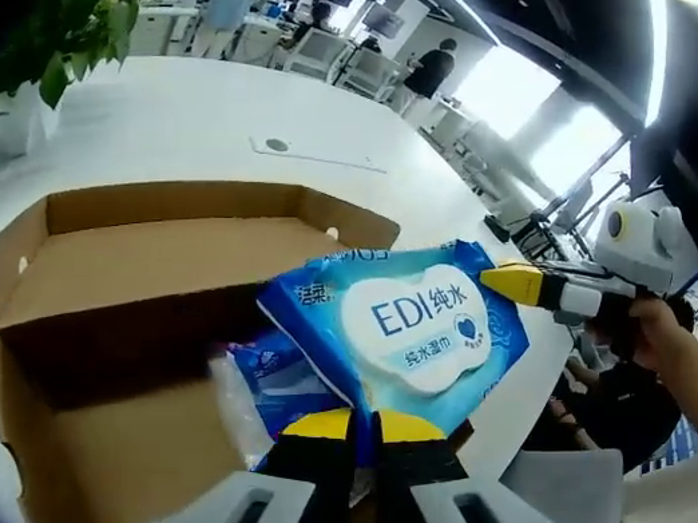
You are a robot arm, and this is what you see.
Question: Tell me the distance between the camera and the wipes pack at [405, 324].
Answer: 134 millimetres

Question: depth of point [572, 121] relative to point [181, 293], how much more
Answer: 2799 millimetres

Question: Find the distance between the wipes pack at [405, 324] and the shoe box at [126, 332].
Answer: 162 millimetres

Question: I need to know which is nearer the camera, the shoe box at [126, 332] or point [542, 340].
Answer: the shoe box at [126, 332]

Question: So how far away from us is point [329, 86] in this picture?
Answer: 910 millimetres

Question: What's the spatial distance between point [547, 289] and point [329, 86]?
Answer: 1031 millimetres

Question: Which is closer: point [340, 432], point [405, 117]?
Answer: point [340, 432]

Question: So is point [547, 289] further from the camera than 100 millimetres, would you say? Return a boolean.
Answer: true

